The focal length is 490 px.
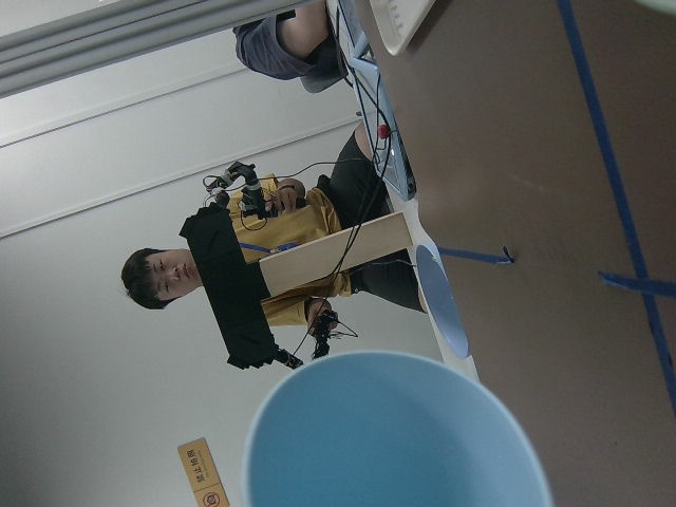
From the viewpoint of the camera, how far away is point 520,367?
20.82 inches

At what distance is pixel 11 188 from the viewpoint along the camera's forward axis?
7.992 feet

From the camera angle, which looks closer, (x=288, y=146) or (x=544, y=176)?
(x=544, y=176)

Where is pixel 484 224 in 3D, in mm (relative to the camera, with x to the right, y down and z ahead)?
(144, -32, 487)

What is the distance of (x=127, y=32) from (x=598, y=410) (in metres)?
0.645

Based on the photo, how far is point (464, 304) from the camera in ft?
2.139

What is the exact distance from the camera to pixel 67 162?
244.9 centimetres

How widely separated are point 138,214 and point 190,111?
0.585 m

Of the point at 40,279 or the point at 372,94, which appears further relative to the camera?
the point at 40,279

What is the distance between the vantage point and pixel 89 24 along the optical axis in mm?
593

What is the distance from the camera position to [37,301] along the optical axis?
2.460 meters

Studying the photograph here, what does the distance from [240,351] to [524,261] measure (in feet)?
3.135

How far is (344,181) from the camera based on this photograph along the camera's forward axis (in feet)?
5.193

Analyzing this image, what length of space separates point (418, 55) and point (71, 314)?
97.75 inches

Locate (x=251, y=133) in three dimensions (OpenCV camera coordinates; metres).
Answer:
(-0.443, -0.627, 2.509)

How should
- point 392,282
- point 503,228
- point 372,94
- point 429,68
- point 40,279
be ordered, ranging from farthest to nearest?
point 40,279, point 392,282, point 372,94, point 429,68, point 503,228

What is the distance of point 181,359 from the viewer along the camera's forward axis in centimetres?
250.9

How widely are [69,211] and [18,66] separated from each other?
6.865 feet

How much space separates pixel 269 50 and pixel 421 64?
103.1cm

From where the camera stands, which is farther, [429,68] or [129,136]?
[129,136]

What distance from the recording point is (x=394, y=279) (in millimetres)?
1542

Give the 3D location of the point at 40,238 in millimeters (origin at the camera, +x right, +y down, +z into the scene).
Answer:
(-1490, -90, 2451)

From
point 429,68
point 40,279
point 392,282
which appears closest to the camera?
point 429,68
